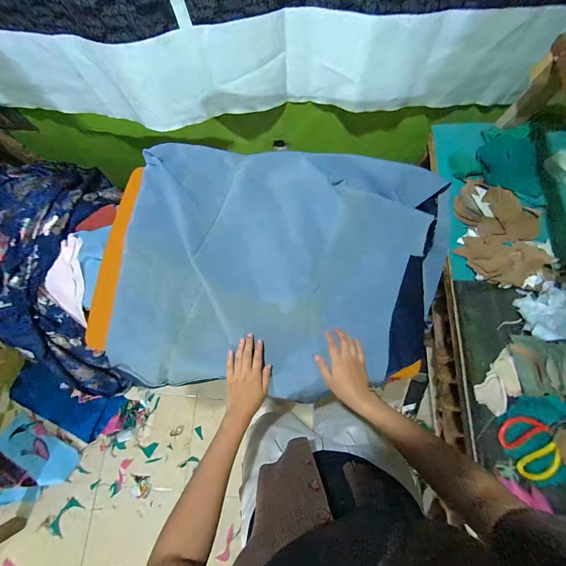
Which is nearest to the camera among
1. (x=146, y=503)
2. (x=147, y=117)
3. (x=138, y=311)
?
(x=138, y=311)

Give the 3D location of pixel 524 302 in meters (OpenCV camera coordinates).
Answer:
(0.609, 0.049, 0.609)

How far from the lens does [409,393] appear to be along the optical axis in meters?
1.141

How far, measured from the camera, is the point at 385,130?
33.18 inches

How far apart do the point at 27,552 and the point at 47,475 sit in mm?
330

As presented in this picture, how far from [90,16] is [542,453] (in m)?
1.366

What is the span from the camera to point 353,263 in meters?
0.561

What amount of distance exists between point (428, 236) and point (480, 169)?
322mm

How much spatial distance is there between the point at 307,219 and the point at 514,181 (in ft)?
2.089

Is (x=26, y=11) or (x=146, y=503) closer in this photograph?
(x=26, y=11)

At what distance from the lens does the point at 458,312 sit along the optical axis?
2.104 ft

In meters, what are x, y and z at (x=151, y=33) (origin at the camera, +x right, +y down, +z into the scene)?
(-0.295, -0.563, 0.544)

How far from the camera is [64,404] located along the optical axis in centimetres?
112.9

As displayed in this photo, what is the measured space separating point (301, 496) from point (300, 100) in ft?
3.122

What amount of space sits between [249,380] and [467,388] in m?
0.549

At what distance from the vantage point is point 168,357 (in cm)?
51.9

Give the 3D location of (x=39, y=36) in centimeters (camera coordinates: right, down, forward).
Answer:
(-58.6, -59.4, 58.2)

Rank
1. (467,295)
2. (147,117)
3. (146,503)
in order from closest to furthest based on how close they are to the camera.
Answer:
(467,295), (147,117), (146,503)

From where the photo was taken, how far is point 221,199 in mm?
595

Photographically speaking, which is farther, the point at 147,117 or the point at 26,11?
the point at 147,117

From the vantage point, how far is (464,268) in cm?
65.9

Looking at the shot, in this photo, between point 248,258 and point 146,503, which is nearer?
point 248,258

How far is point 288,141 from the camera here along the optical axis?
920 mm
